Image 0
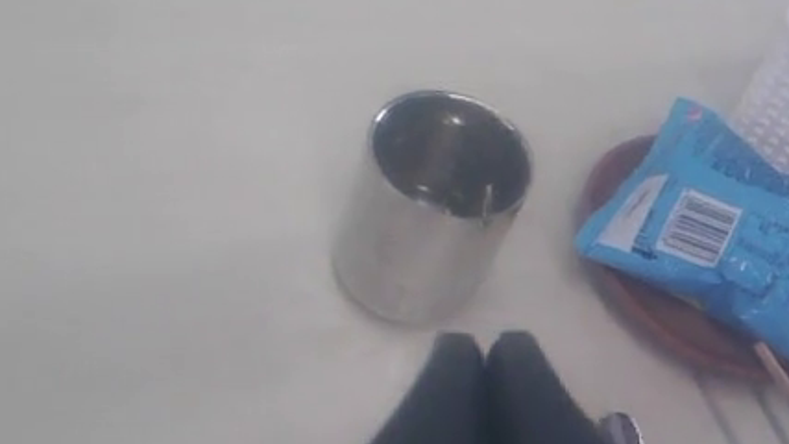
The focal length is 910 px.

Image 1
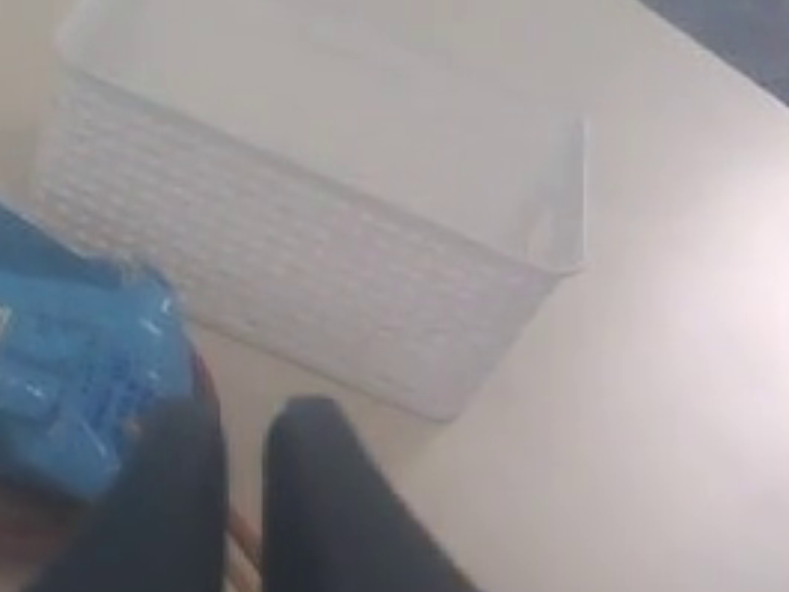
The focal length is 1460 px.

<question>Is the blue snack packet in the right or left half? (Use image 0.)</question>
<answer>Right</answer>
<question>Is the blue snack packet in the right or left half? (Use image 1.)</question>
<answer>Left</answer>
